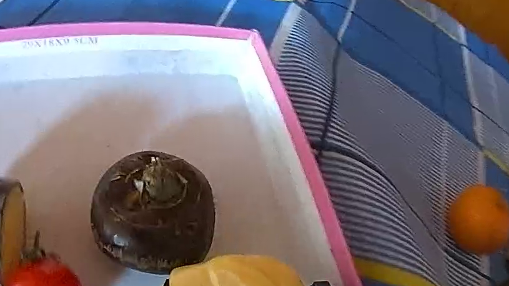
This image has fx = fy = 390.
Would lifting the dark round root straight up in the picture leave it on the right side of the image? no
Turning the image 90 degrees clockwise, in which half would the dark round root land, bottom or top? top
